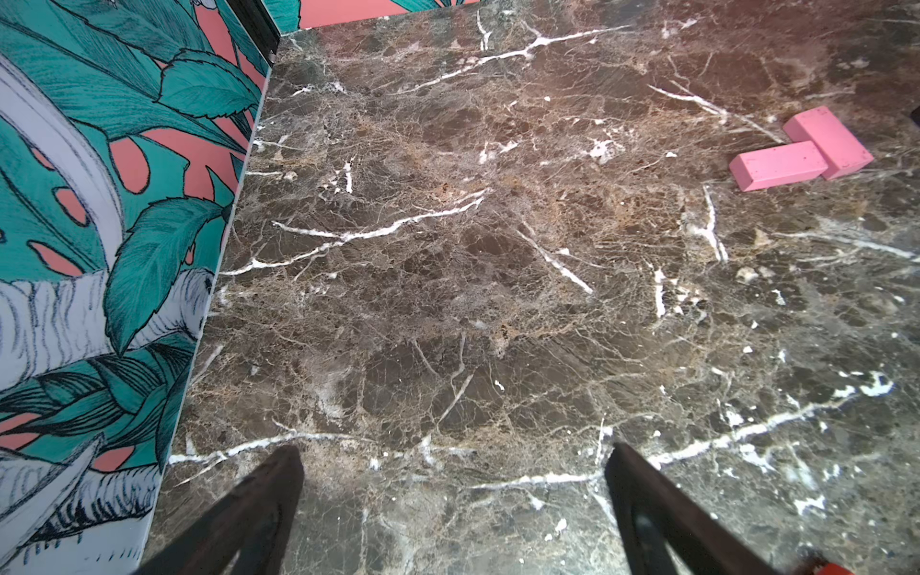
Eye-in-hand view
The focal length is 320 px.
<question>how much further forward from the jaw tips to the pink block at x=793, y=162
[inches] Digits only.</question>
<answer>8.9</answer>
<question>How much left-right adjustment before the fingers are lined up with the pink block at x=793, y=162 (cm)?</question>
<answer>right 29.5</answer>
